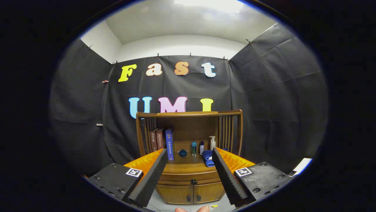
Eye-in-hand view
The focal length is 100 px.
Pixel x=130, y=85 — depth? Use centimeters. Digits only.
116.0

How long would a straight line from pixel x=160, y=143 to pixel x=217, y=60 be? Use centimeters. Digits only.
159.2

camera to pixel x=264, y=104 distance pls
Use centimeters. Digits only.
76.0

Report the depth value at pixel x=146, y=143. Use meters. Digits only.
0.485

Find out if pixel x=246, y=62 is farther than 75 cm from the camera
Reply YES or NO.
YES

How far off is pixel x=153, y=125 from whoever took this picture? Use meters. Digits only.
0.648

